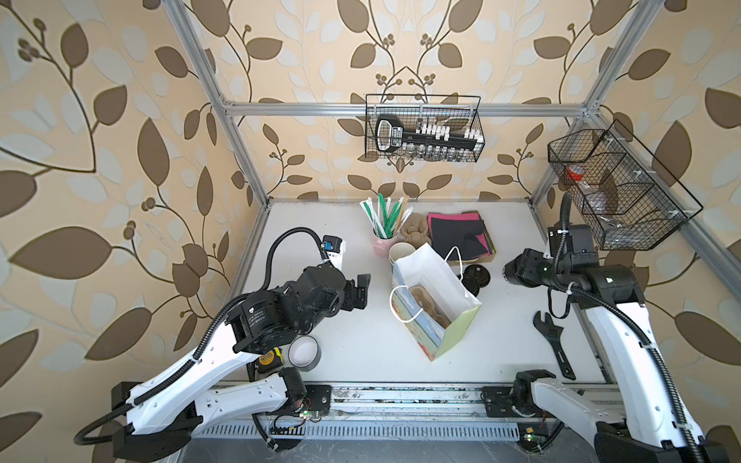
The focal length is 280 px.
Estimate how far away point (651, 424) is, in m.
0.372
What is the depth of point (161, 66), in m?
0.708
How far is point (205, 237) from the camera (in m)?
0.873
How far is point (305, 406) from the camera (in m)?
0.742
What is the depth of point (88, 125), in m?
0.534
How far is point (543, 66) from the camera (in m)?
0.841
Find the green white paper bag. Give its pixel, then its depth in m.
(437, 306), 0.876 m
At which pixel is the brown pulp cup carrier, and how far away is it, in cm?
(425, 300), 90.5 cm
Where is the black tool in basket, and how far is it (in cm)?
(390, 134), 85.7 cm
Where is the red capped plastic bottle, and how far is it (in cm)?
(574, 172), 88.9 cm
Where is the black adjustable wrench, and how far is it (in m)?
(553, 332), 0.858 m
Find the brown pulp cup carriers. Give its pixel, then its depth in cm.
(415, 232), 104.8 cm
